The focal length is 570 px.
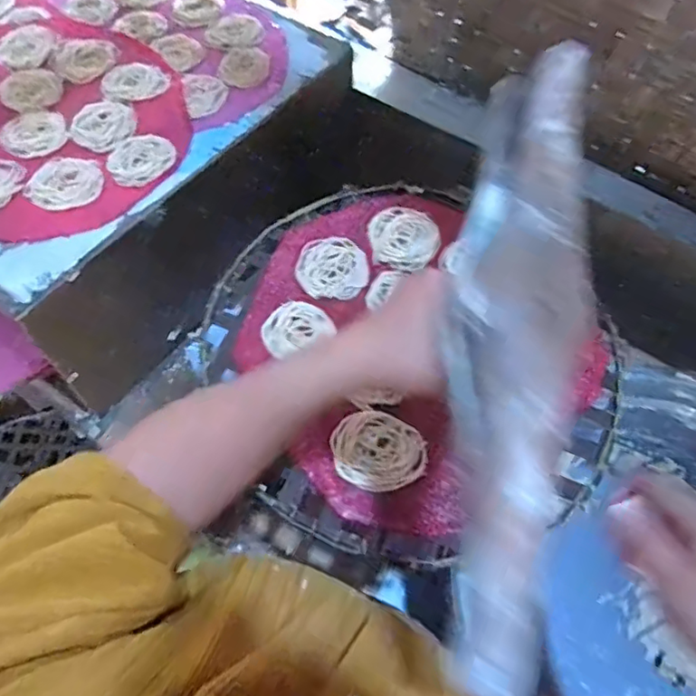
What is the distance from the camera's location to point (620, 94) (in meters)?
0.75

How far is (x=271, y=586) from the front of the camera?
14.02 inches

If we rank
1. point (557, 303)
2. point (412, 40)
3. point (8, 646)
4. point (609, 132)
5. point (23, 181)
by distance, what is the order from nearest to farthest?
point (8, 646), point (557, 303), point (23, 181), point (609, 132), point (412, 40)

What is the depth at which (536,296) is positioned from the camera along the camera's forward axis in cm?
27.5

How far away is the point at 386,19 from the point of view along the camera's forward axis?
3.147 ft

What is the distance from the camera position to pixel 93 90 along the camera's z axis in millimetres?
646

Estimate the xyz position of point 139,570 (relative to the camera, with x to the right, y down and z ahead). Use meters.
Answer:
(-0.103, 0.109, 0.281)

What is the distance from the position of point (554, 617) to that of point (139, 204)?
0.60 metres

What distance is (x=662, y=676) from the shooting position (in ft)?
1.95

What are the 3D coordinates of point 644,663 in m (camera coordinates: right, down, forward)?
(0.301, 0.321, 0.598)

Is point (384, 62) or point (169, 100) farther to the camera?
point (384, 62)

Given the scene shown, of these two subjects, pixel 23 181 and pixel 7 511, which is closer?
pixel 7 511

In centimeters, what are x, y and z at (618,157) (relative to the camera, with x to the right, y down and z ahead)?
(38.3, -27.1, 80.8)

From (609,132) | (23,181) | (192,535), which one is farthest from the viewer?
(609,132)

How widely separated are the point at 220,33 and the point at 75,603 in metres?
0.71

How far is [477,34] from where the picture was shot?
0.82 metres

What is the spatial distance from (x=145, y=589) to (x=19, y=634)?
0.06m

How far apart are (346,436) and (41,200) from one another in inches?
15.41

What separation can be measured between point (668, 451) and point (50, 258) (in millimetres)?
680

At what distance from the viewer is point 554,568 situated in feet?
1.97

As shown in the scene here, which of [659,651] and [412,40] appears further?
[412,40]

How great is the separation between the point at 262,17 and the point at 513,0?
340mm

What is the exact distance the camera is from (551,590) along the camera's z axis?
0.60m
